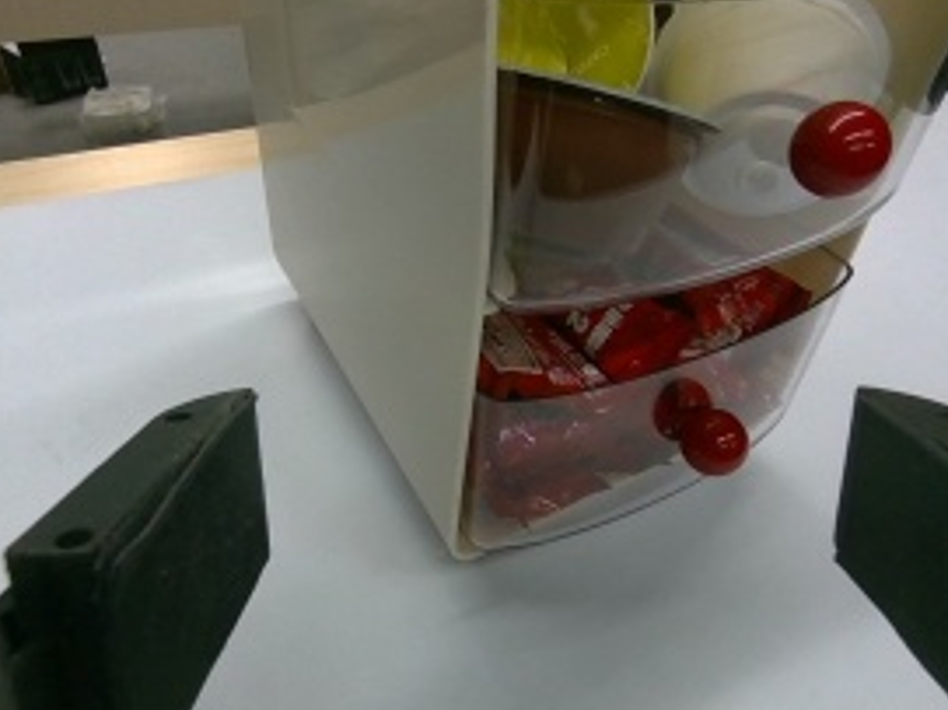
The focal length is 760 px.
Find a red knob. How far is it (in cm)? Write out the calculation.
Pixel: (841, 152)
Opposite edges: (792, 148), (890, 148)
Size in pixels = 890 - 792 = 98 px
Physical size ≈ 1.7 cm
Depth = focal length * physical size / size in pixels = 760 * 1.7 / 98 = 13.2 cm
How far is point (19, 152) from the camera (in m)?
1.700
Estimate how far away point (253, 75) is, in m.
0.241
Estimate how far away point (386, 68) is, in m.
0.150
